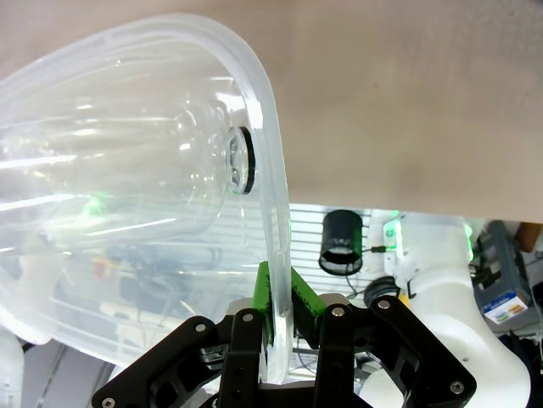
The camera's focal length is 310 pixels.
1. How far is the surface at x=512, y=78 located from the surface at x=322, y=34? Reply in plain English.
Best guess: 8.0 in.
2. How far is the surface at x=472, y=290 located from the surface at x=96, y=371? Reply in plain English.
Best guess: 138.7 in.
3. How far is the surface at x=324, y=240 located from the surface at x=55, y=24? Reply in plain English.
Best guess: 22.1 in.
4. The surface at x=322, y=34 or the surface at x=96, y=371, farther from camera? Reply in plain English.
Looks like the surface at x=96, y=371.
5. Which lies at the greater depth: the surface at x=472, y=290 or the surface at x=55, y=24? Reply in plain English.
The farther one is the surface at x=472, y=290.
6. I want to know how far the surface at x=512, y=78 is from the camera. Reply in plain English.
About 8.8 in.
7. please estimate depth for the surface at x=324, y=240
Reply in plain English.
The camera is 22.4 in from the surface at x=324, y=240.
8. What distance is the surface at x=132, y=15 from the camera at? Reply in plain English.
Maybe 10.2 in.
